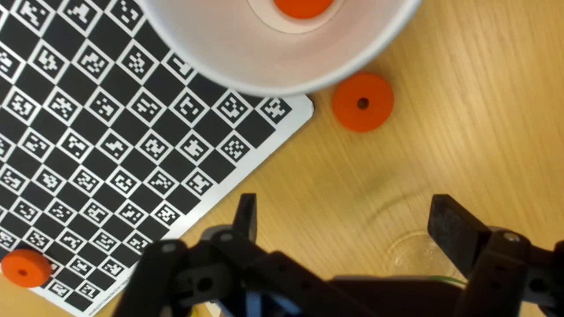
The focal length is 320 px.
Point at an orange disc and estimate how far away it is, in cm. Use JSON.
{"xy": [352, 105], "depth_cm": 19.8}
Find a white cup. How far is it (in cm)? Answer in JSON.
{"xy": [282, 66], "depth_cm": 11.8}
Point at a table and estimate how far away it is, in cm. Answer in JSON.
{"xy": [498, 115], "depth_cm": 20.0}
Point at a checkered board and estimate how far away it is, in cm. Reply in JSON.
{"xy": [132, 145], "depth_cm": 22.3}
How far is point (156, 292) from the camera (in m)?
0.087
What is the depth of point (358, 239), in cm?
24.7
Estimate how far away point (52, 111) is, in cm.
21.5
